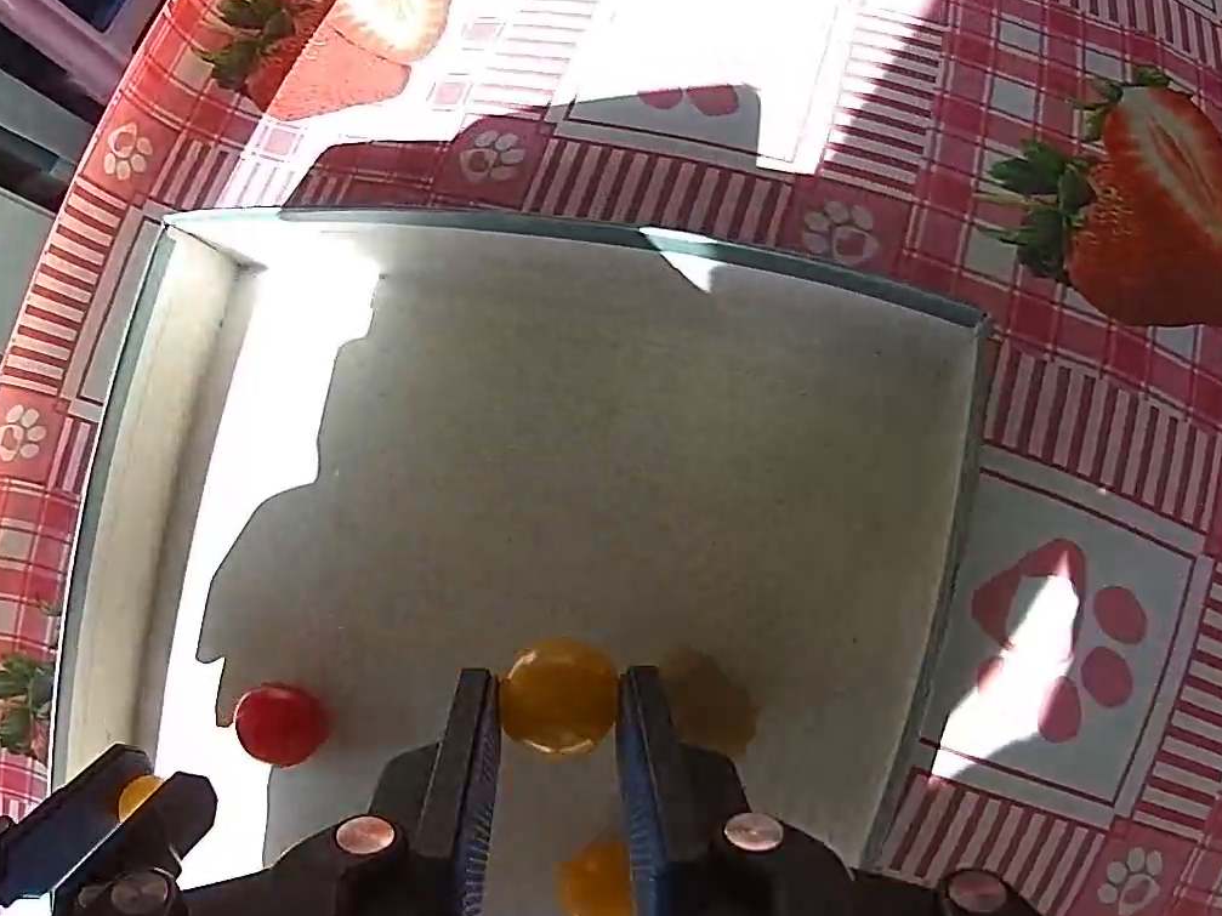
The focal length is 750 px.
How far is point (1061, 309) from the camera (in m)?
0.14
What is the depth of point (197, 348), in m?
0.21
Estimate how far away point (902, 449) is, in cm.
15.0
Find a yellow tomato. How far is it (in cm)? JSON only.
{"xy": [561, 687], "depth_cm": 12.1}
